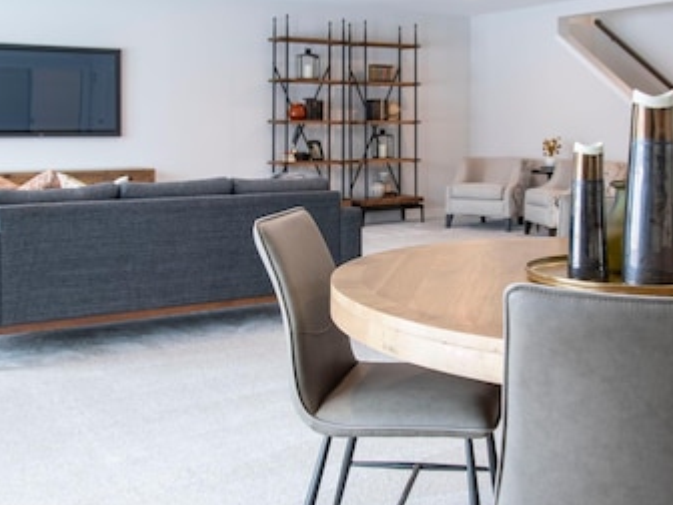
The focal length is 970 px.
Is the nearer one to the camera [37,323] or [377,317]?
[377,317]

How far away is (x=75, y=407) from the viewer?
362cm

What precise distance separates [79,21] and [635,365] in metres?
8.09

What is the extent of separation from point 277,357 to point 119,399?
2.75 ft

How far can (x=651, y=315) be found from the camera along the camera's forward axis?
1181 mm

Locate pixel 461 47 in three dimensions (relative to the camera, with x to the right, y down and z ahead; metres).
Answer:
(1.41, -2.31, 10.84)

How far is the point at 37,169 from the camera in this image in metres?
8.43

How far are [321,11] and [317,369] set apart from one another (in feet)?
27.1

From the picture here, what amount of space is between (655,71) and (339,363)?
337 inches

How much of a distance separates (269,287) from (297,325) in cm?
294

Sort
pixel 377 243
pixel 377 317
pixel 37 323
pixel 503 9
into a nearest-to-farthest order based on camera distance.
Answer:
1. pixel 377 317
2. pixel 37 323
3. pixel 377 243
4. pixel 503 9

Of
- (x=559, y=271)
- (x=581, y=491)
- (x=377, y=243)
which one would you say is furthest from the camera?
(x=377, y=243)

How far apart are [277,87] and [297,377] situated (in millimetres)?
7972

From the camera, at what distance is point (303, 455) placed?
303 centimetres

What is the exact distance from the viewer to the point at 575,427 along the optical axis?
129cm

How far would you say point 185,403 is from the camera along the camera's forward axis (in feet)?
12.0

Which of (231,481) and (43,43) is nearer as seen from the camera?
(231,481)

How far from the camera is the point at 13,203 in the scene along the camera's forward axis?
4286 millimetres

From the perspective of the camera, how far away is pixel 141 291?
4.54m

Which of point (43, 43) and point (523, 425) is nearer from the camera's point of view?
point (523, 425)

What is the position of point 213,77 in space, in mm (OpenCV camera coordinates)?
(-1168, -1668, 9286)

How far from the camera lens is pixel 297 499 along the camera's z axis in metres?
2.66

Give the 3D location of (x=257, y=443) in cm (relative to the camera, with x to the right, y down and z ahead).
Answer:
(-25, 62, 316)
